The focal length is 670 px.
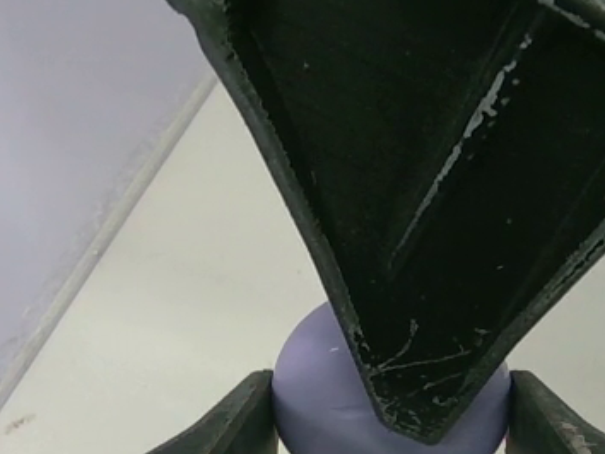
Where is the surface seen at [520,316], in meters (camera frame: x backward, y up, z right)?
(-0.098, -0.013, 0.033)

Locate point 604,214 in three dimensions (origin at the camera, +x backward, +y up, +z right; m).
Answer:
(-0.084, 0.002, 0.040)

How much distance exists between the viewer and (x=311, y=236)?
0.10 metres

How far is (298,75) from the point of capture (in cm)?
9.1

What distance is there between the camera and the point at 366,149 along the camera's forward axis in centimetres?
9.3

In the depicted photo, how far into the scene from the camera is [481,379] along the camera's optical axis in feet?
0.35

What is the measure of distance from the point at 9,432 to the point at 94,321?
4.74 inches

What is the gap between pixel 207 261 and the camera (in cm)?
61.3

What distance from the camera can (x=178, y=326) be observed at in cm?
58.4

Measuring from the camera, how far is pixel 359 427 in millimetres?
121

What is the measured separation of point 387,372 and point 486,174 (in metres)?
0.04

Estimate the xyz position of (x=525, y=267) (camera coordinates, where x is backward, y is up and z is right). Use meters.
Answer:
(-0.093, -0.006, 0.032)

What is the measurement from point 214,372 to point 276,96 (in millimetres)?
465

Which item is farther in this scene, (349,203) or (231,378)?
(231,378)

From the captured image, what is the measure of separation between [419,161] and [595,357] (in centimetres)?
34.0

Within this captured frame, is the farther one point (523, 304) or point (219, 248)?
point (219, 248)

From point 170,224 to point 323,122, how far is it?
23.39 inches

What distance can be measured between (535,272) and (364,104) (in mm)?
34

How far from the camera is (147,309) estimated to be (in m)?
0.62

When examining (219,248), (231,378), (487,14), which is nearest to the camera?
(487,14)

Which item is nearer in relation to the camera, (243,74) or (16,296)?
(243,74)

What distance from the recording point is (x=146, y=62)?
0.72 m

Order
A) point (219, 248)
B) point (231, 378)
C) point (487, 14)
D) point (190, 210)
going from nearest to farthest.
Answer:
point (487, 14), point (231, 378), point (219, 248), point (190, 210)
